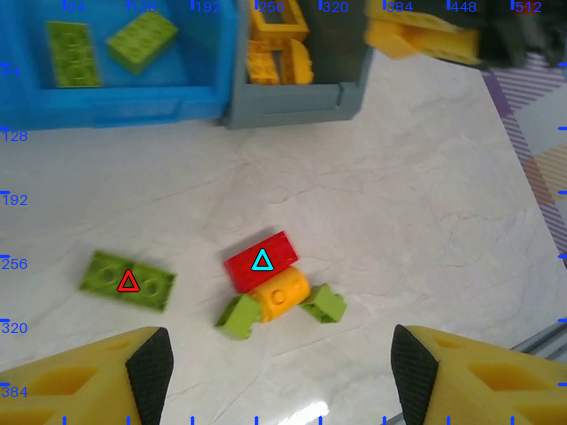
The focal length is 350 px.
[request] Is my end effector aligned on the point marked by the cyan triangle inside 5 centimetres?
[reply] no
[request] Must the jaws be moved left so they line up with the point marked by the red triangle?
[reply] yes
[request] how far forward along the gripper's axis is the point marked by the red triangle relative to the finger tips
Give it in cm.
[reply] 14.5 centimetres
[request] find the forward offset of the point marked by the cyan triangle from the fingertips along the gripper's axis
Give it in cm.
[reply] 19.5 centimetres
